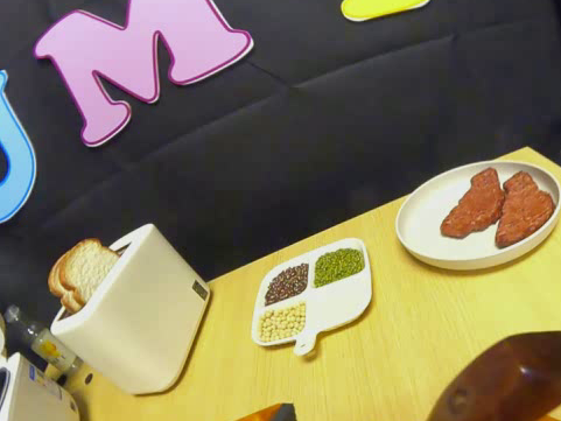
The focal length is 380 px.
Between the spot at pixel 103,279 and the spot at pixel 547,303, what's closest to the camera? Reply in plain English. The spot at pixel 547,303, I think.
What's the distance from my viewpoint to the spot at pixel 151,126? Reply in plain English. That's 24.6 in.
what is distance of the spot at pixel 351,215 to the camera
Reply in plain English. About 27.3 in from the camera.
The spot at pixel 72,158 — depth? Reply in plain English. About 25.2 in.
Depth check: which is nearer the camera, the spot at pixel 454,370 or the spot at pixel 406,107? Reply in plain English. The spot at pixel 454,370 is closest.
